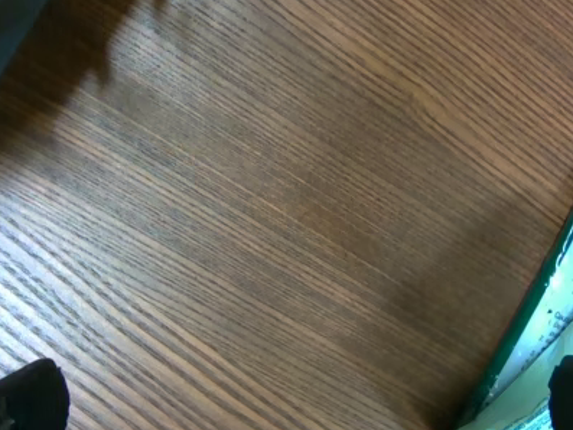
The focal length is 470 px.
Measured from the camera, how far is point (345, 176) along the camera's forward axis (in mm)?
182

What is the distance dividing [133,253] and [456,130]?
13.5 cm

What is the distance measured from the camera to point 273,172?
0.183 metres

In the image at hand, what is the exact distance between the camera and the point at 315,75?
179mm

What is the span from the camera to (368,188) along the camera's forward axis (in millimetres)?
182

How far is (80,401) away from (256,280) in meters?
0.088

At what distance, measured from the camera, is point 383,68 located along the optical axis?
17.8 cm

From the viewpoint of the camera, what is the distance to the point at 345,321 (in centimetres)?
18.7

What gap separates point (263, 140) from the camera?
0.596 ft

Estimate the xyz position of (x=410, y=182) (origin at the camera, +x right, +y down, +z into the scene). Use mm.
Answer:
(49, -13, 181)

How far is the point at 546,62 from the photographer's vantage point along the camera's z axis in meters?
0.176

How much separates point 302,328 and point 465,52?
12.5 cm

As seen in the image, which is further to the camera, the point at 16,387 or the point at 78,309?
the point at 78,309

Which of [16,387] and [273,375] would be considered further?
[273,375]

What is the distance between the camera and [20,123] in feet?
0.603

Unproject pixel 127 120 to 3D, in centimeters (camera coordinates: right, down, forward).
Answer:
(-6.0, -3.6, 18.2)

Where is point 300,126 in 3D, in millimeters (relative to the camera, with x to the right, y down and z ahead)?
(6, -34, 181)

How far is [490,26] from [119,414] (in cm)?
21.3

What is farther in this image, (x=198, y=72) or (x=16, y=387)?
(x=198, y=72)

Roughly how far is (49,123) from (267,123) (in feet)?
0.273
